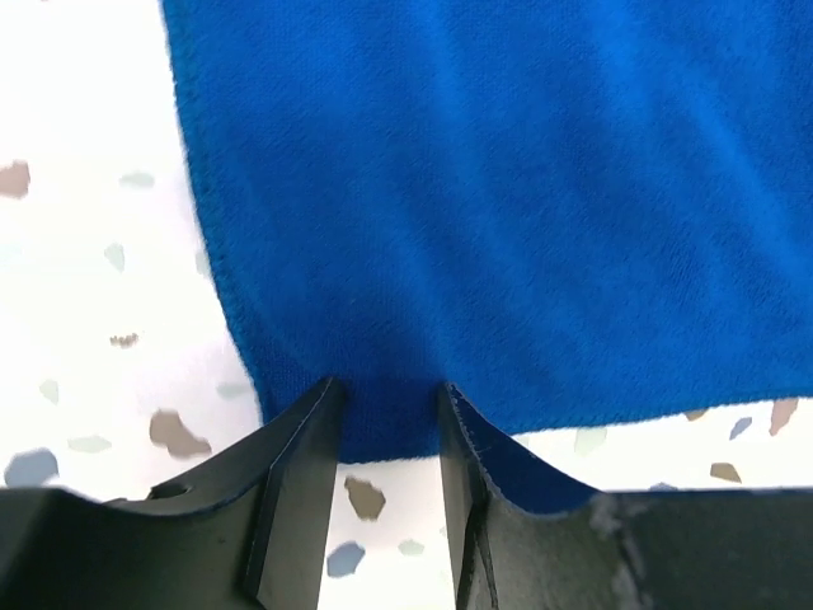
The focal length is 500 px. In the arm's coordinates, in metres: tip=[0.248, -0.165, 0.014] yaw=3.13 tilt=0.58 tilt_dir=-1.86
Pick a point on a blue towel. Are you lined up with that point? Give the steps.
Blue towel: pixel (540, 203)
Where the gripper would land: (385, 385)
Gap right in the picture ≈ 0.045 m
Gap up in the picture ≈ 0.055 m
Picture right, in the arm's axes = (cos(yaw), sin(yaw)) = (cos(3.13), sin(3.13)) = (-1.000, 0.012)
Picture up, in the arm's axes = (-sin(yaw), cos(yaw)) = (-0.012, -1.000)
Move = gap right * picture right + gap up * picture up = 0.045 * (-1.000, 0.012) + 0.055 * (-0.012, -1.000) = (-0.046, -0.054) m
Target = tip + move = (0.248, -0.165) + (-0.046, -0.054) = (0.202, -0.219) m
Length of the move = sqrt((-0.046)^2 + (-0.054)^2) = 0.071 m
Lined up (within 0.02 m)? 0.071 >= 0.02, so no
